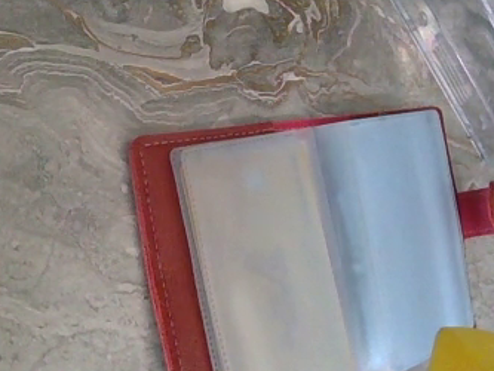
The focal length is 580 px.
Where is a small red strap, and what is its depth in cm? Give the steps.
Pixel: (481, 208)
Edges: (476, 191), (485, 234)
Size in pixels = sqrt((485 - 476)**2 + (234 - 191)**2) = 44 px
Actual size ~ 1.9 cm
Depth = focal length * actual size / size in pixels = 580 * 1.9 / 44 = 25.0 cm
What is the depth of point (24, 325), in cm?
16.1
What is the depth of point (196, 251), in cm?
18.5
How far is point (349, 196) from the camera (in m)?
0.22
